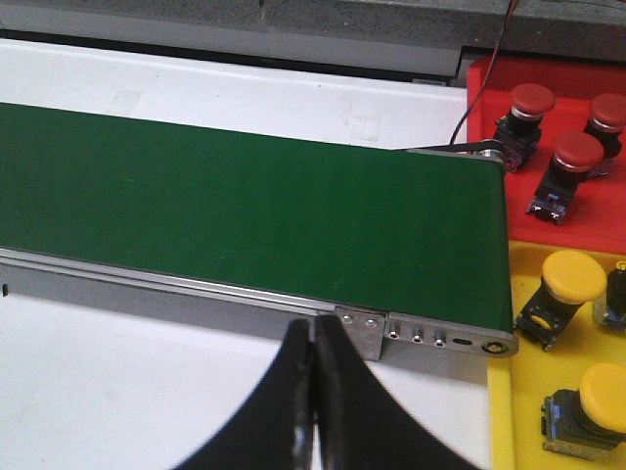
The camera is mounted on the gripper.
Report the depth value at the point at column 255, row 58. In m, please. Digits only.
0.599

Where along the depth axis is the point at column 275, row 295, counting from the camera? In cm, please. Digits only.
31.8

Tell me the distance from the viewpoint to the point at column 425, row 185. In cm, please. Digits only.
37.1

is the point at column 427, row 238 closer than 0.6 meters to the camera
Yep.

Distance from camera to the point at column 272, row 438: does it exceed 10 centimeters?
Nope.

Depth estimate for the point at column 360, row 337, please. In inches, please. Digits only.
13.0

